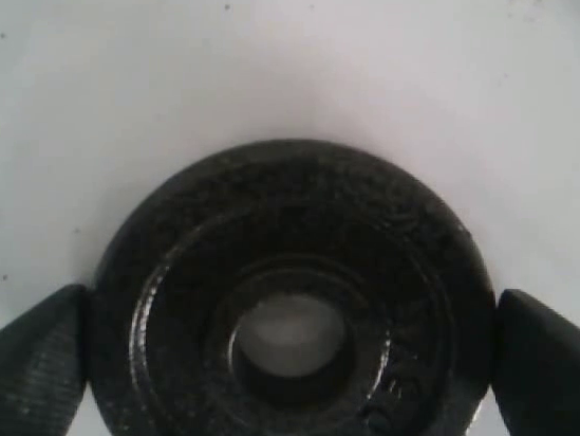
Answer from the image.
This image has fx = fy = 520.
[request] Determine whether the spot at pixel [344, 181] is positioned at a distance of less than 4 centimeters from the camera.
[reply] No.
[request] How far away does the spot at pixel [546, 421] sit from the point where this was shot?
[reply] Along the camera's viewing axis, the spot at pixel [546, 421] is 9.1 centimeters out.
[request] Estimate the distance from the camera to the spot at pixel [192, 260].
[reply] The estimated depth of the spot at pixel [192, 260] from the camera is 10.4 centimeters.
